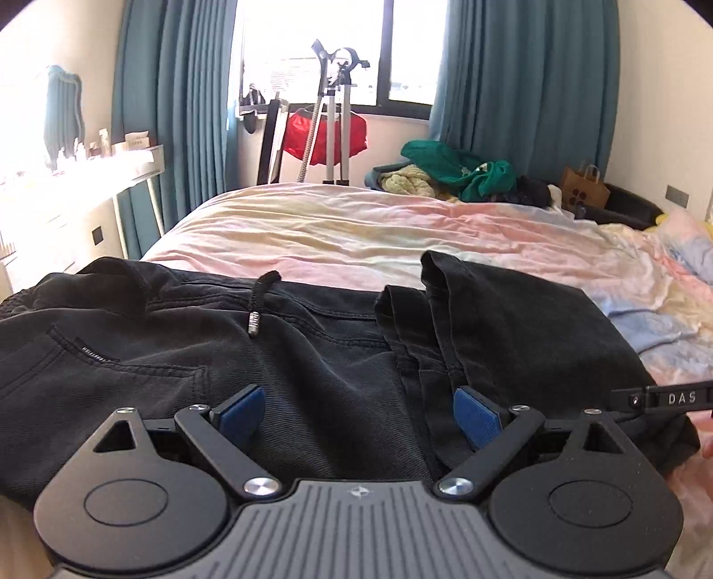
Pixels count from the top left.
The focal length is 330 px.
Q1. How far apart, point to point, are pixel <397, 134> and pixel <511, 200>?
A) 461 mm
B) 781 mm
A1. B

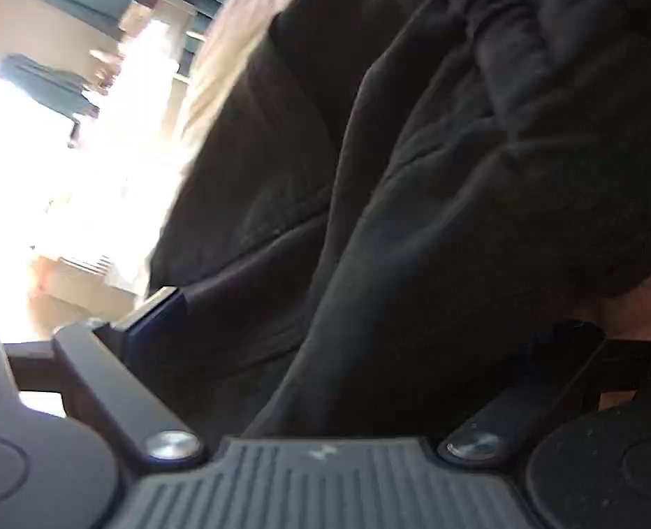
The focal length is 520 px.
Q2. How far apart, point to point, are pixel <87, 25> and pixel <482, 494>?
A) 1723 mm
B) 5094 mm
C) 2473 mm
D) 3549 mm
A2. C

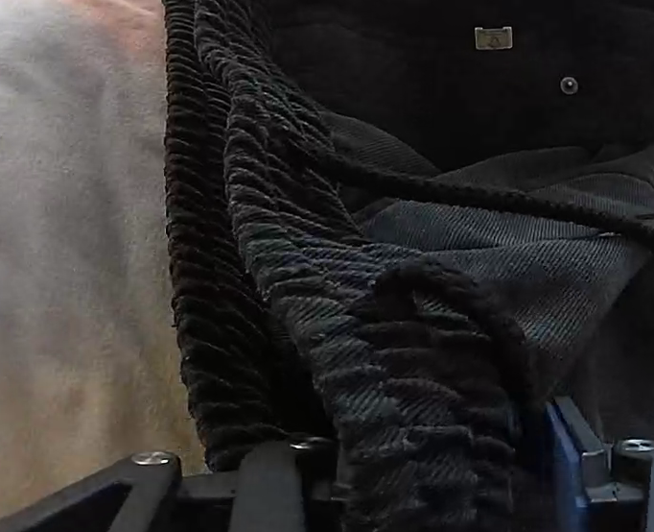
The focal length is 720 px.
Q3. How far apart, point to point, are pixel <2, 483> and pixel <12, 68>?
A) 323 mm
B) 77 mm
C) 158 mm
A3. C

